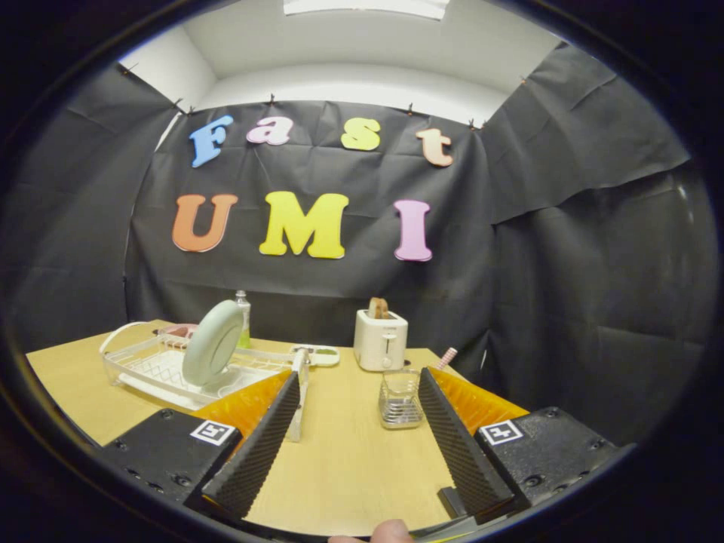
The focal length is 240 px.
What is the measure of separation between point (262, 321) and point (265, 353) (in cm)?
43.8

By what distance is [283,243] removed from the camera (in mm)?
939

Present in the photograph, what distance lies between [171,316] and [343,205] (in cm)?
94.9

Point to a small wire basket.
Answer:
(400, 400)

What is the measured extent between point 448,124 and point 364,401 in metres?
1.53

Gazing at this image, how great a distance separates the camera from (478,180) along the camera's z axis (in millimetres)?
1048

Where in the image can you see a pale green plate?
[213,343]

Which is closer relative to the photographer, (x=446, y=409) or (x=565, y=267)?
(x=446, y=409)

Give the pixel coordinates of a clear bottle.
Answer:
[242, 313]

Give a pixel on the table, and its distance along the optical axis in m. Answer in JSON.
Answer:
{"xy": [341, 452], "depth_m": 0.241}

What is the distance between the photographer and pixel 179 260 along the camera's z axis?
0.83m

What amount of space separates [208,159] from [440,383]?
1283 millimetres

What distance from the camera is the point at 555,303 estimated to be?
618mm

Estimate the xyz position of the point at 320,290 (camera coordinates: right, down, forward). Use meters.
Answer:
(-0.161, 0.086, 0.942)

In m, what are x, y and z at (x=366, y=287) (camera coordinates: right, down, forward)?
(0.019, 0.074, 0.970)

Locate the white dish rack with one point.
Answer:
(133,362)

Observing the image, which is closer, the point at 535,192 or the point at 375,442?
the point at 375,442

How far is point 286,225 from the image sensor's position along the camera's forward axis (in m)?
0.94

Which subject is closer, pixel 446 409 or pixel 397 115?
pixel 446 409

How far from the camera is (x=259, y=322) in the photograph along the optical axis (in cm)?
88.9

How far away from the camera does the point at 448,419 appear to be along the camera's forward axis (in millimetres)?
83

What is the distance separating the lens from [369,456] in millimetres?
235

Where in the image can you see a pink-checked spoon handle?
(448,357)
